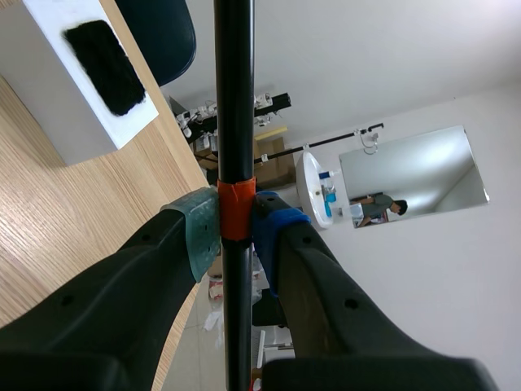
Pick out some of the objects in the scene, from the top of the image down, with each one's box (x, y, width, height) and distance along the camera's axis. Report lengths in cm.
1. white box: [0, 0, 158, 165], 30.8 cm
2. dark blue chair: [116, 0, 80, 86], 59.9 cm
3. wall mirror: [339, 126, 149, 101], 242.0 cm
4. cardboard box: [254, 137, 42, 53], 251.1 cm
5. white sink: [296, 152, 37, 77], 227.4 cm
6. clear plastic bag: [204, 253, 62, 96], 210.8 cm

